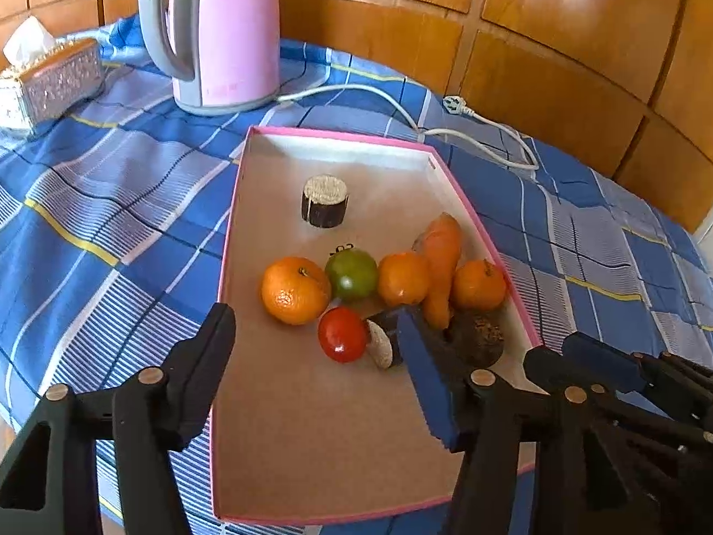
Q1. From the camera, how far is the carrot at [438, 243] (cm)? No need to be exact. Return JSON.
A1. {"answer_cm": 23}

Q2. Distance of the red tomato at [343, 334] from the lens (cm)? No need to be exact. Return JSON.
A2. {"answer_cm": 17}

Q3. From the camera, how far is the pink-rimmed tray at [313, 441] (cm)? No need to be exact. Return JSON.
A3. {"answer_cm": 14}

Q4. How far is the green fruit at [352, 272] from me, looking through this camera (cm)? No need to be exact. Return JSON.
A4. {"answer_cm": 19}

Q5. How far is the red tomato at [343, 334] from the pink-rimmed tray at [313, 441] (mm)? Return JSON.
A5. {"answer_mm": 59}

